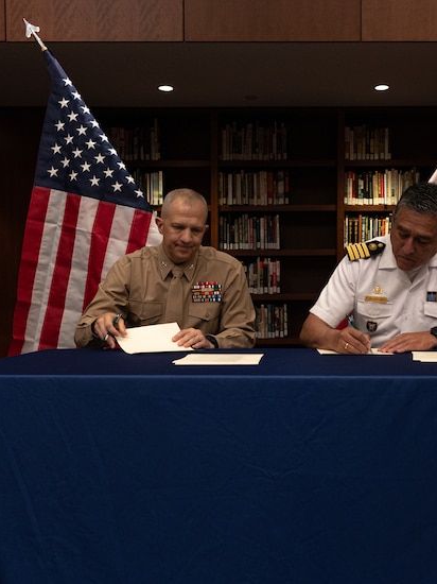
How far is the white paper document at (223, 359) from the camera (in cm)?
161.7
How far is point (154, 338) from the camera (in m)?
1.91
